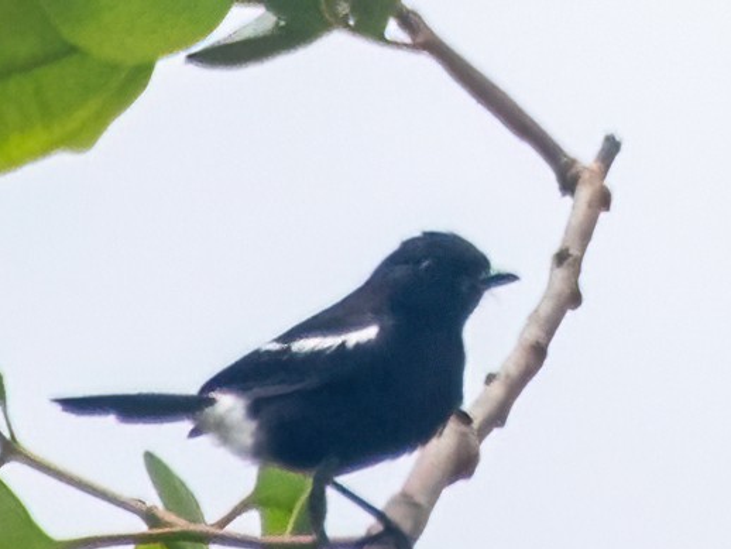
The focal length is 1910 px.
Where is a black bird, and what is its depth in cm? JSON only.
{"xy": [345, 377], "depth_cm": 51.7}
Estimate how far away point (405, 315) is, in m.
0.543
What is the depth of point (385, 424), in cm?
50.5
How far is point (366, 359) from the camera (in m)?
0.522
